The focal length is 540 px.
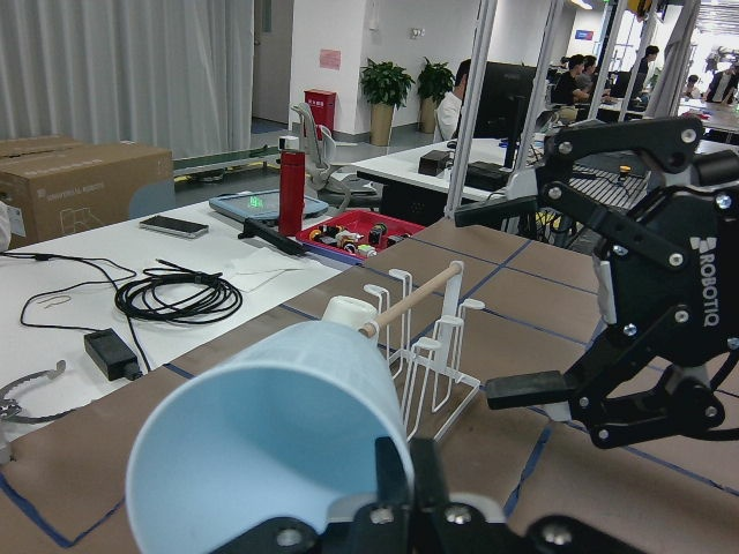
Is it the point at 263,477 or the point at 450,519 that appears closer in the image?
the point at 450,519

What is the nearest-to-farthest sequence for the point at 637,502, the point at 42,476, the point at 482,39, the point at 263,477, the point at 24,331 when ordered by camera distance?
the point at 263,477
the point at 42,476
the point at 637,502
the point at 24,331
the point at 482,39

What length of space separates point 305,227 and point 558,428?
0.919 metres

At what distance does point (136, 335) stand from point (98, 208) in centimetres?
221.6

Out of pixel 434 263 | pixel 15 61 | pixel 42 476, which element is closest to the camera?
pixel 42 476

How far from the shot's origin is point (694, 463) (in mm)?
665

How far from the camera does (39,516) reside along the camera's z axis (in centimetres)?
49.5

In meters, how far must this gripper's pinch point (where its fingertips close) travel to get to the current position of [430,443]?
0.012

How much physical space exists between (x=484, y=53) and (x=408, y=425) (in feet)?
3.195

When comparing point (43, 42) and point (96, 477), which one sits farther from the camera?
point (43, 42)

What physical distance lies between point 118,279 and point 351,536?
1120 millimetres

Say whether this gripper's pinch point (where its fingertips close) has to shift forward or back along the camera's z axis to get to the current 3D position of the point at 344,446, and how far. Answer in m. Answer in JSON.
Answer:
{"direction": "forward", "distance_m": 0.045}

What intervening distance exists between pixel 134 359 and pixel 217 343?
14.2cm

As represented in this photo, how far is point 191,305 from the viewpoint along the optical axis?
1018 millimetres

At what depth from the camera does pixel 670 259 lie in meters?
0.237

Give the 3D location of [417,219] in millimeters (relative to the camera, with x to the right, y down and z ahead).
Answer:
(184, -243, 2190)

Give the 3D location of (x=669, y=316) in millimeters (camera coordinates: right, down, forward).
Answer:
(135, 17, 244)

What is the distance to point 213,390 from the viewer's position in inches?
7.03

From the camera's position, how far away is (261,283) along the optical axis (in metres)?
1.152

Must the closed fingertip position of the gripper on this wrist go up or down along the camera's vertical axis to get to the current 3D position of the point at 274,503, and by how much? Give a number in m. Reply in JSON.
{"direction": "down", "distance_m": 0.020}

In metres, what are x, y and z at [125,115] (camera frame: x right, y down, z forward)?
(-1.708, -1.130, 3.697)

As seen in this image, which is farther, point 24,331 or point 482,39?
point 482,39

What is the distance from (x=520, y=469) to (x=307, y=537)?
576mm

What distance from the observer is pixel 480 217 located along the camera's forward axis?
0.784 feet

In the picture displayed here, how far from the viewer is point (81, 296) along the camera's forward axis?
1026 millimetres

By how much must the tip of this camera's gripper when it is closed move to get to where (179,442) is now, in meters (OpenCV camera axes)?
(-0.072, -0.007, 0.005)

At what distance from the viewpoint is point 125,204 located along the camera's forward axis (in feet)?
9.769
